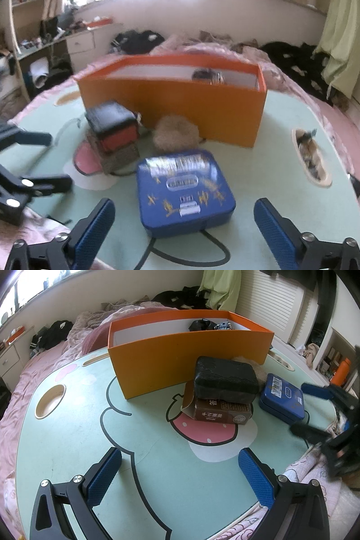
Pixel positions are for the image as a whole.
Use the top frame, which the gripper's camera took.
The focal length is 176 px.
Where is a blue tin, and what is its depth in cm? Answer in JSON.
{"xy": [185, 193], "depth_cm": 11.6}
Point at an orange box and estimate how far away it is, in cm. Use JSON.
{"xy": [184, 105], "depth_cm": 17.1}
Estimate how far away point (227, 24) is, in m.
1.058
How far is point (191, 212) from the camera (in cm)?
10.5
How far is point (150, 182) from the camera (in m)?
0.124
